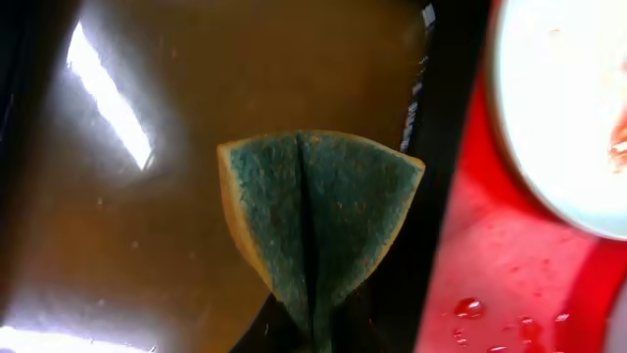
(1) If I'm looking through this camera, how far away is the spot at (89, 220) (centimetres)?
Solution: 13.8
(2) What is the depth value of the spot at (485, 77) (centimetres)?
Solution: 15.6
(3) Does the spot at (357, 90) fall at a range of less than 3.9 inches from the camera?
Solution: No.
